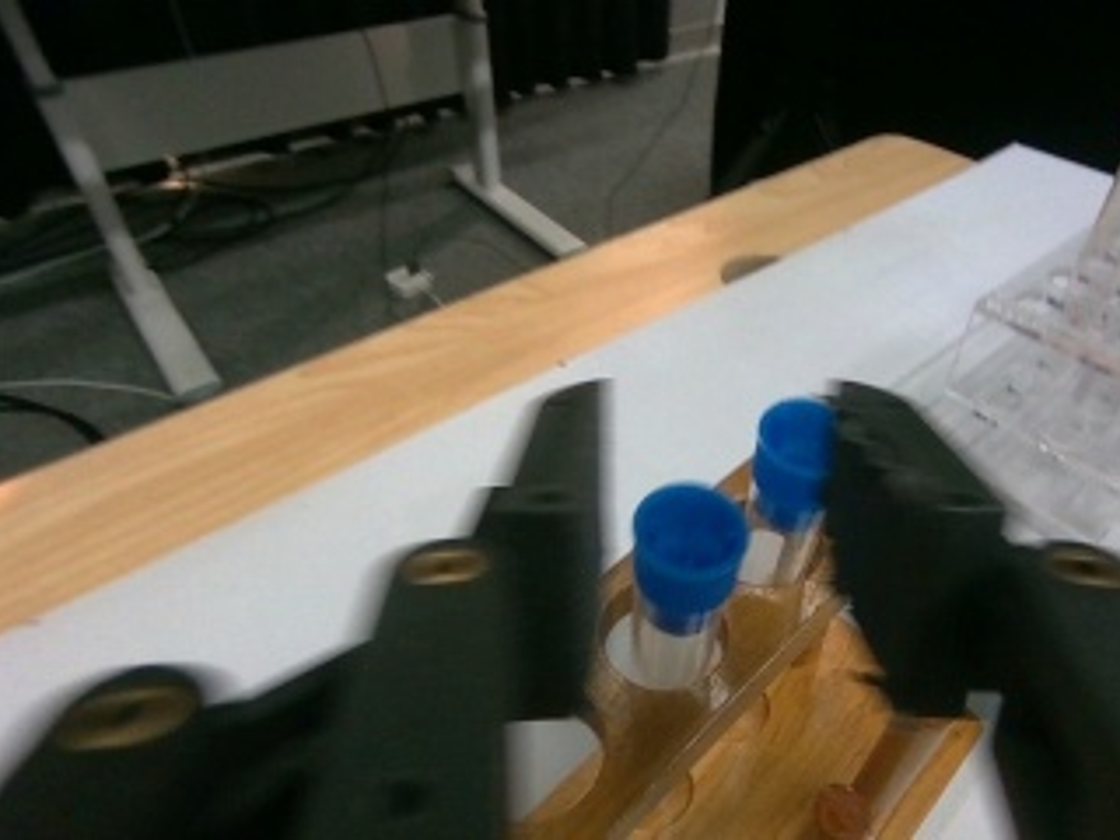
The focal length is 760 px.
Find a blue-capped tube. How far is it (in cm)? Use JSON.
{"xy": [792, 428], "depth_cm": 10.7}
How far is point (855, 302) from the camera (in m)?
0.38
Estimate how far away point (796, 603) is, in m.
0.14
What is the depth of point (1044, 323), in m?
0.24
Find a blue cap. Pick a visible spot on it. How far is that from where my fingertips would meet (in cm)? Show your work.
Where the fingertips would meet: at (712, 471), depth ≈ 11.4 cm
Blue cap: at (691, 533), depth ≈ 9.2 cm
Ahead = object depth - fingertip depth = 9.2 - 11.4 = -2.2 cm
Right of the fingertips ≈ -0.4 cm
Down from the fingertips ≈ 0.6 cm
Straight-line distance = √(ahead² + right² + down²) = √((-2.2)² + (-0.4)² + 0.6²) = 2.3 cm
